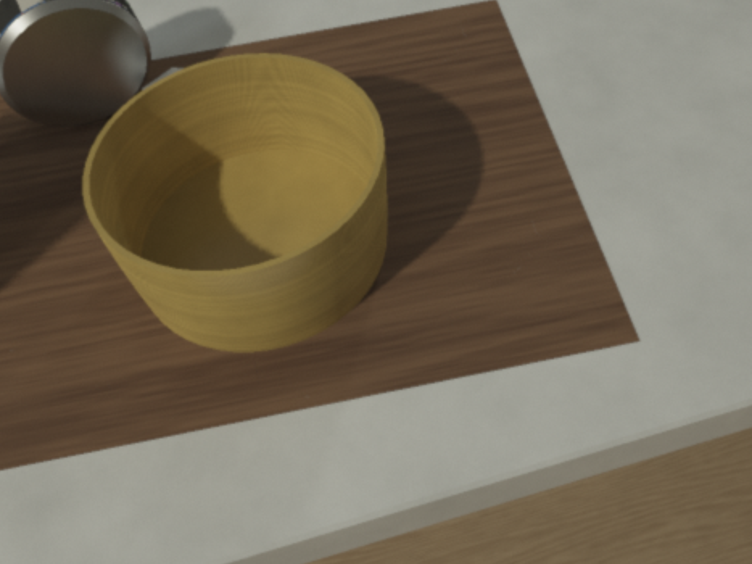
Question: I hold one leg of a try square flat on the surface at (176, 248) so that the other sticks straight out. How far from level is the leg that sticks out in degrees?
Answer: Approximately 90 degrees.

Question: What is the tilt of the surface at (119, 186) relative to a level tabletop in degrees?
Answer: Approximately 86 degrees.

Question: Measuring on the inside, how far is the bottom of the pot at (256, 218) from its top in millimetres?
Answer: Approximately 63 mm.

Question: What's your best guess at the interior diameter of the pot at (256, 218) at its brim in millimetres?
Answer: Approximately 132 mm.

